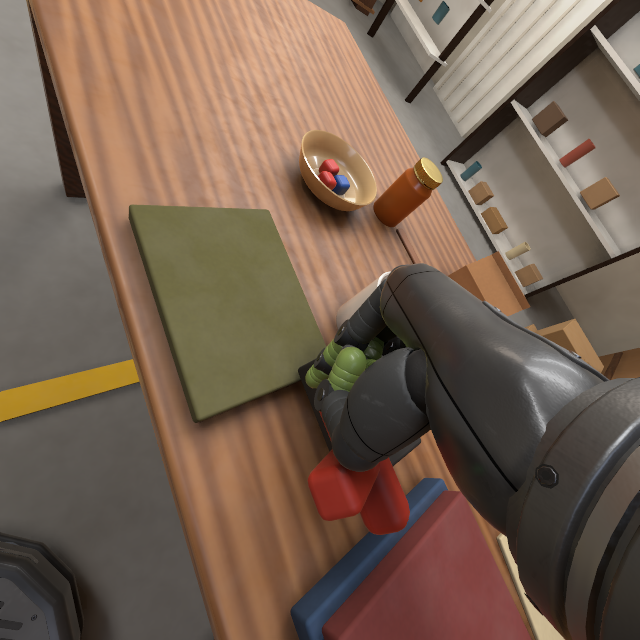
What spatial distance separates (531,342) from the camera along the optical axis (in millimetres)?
77

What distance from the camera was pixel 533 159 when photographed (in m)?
2.959

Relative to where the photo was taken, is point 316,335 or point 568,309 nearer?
point 316,335

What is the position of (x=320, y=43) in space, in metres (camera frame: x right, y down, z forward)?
(0.001, -0.765, 0.814)

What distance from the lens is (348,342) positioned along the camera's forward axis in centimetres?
16.3

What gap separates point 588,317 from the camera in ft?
11.874

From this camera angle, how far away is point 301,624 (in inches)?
10.32

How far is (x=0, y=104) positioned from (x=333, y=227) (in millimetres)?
1471

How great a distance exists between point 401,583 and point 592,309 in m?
4.632

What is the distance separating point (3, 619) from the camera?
530 millimetres

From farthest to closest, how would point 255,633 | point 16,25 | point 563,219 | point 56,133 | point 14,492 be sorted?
point 563,219 → point 16,25 → point 56,133 → point 14,492 → point 255,633

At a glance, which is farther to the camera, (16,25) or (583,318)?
(583,318)

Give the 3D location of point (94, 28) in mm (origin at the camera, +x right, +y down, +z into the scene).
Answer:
(-323, -418, 422)

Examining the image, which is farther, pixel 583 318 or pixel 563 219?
pixel 583 318

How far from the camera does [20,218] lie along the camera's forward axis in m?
0.988

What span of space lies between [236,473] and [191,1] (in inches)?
32.92

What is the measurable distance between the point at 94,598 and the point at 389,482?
1.071 m

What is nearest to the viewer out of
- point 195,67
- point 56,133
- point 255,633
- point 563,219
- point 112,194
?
point 255,633

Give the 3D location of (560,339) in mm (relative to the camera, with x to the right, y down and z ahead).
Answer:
(1337, 108, 1635)

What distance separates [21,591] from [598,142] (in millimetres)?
4194

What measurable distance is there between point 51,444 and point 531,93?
13.470ft

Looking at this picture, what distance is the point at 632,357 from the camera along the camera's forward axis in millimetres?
2930

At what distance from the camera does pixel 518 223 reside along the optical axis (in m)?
3.163
